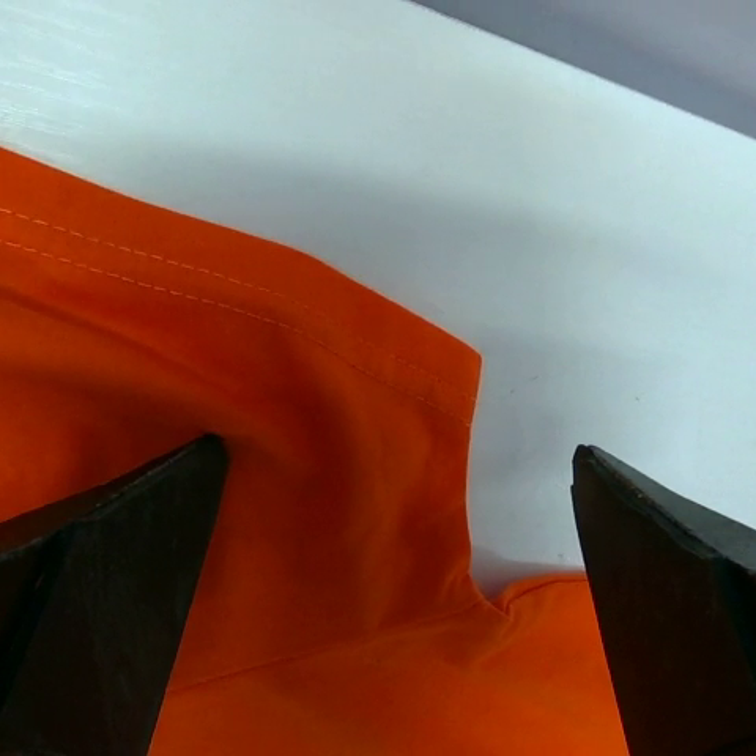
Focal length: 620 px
Right or left: which way to slide the gripper toward the sleeve seen at x=312, y=473?
[1] right
[2] left
Answer: [2]
